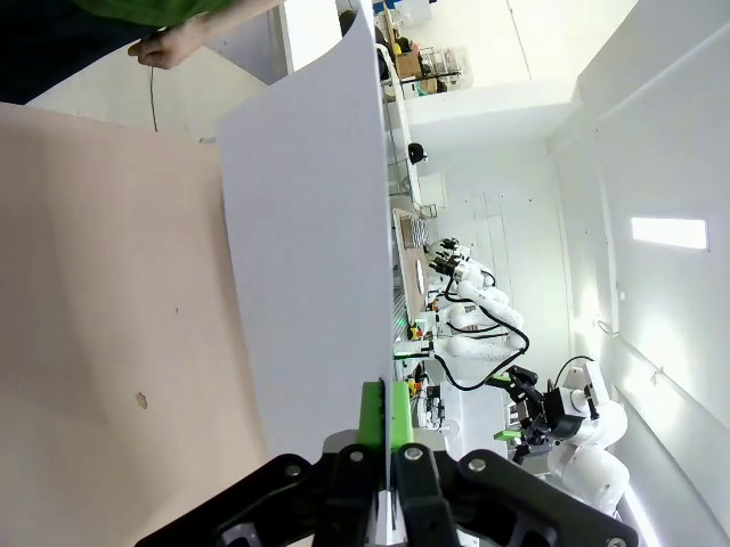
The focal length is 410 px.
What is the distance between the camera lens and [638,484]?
280.3 cm

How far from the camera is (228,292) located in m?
0.463

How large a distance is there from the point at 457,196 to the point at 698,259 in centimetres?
333.0

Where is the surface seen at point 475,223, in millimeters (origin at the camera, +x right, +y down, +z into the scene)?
(1328, -832, 4981)

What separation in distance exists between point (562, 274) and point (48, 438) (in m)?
5.267

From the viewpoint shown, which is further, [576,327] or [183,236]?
[576,327]

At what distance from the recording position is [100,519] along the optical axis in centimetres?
22.6

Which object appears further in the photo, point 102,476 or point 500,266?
point 500,266

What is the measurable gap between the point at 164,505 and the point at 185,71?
6.570 feet

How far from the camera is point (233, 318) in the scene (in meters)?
0.466

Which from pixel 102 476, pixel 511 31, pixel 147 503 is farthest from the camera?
pixel 511 31

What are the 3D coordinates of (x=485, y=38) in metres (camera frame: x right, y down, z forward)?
(1.353, -2.931, 4.030)

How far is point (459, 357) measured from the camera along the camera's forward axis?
7.091 feet

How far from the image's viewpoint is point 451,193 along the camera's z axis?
4985mm

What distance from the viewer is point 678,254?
2.170 m

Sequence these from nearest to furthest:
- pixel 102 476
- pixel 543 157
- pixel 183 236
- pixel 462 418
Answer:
1. pixel 102 476
2. pixel 183 236
3. pixel 462 418
4. pixel 543 157

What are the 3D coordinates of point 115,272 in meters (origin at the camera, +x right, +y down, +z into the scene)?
(-0.208, -0.014, 0.295)

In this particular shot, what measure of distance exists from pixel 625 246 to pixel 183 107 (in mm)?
3370

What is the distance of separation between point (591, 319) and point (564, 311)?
0.716 meters

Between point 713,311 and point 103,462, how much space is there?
2.705 metres

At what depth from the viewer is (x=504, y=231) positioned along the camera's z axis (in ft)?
16.062

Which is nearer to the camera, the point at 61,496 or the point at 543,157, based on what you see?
the point at 61,496

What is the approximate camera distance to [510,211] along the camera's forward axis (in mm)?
4838
